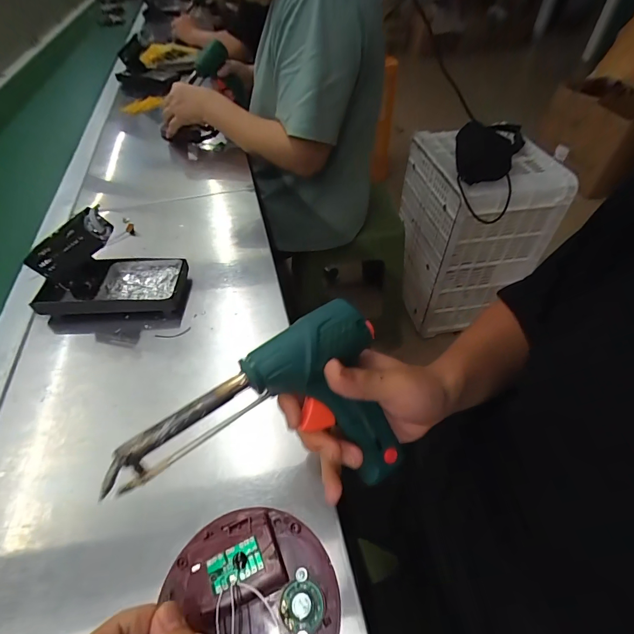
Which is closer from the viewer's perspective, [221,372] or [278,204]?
[221,372]

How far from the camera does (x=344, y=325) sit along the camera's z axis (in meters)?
0.238

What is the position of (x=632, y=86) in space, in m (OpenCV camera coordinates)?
(1.558, -1.137, 1.767)

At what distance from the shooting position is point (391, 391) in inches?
9.64

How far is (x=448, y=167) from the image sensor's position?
97.2cm

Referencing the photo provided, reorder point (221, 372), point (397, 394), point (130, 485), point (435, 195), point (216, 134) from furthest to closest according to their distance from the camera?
point (435, 195) → point (216, 134) → point (221, 372) → point (397, 394) → point (130, 485)

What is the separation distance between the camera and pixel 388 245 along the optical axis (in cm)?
101.2

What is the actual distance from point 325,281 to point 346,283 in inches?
4.30

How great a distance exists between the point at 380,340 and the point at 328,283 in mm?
344

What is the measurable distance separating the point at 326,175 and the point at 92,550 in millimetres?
728

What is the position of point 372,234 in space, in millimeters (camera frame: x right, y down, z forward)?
(151, -224, 970)

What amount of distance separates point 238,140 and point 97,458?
0.641m

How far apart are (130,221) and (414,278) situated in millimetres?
919

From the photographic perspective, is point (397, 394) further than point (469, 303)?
No

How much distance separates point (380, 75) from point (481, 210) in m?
0.413

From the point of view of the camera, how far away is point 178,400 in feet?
1.175

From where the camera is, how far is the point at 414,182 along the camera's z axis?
1152 mm

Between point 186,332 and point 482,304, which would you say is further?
point 482,304

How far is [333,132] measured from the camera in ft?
2.093

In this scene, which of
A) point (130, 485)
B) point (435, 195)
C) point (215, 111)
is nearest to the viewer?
point (130, 485)

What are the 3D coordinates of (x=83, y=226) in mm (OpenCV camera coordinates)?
(-238, -92, 365)

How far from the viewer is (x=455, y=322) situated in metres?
1.294

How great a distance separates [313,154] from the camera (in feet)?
2.132
